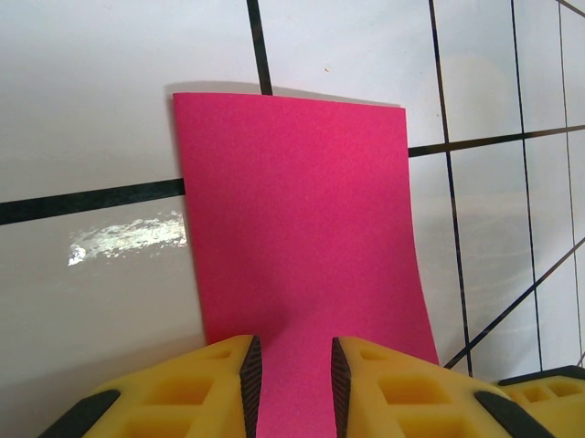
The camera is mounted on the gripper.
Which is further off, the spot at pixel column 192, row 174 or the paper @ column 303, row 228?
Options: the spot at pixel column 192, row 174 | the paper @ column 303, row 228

the paper @ column 303, row 228

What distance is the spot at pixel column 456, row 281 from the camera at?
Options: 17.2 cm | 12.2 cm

17.2 cm

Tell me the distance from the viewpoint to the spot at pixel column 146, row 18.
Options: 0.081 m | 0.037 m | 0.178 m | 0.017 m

0.081 m

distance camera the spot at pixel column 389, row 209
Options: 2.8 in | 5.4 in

5.4 in

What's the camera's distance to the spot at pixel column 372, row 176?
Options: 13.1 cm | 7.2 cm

13.1 cm

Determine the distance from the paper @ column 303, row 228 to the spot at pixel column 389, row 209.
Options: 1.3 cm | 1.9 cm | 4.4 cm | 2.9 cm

4.4 cm

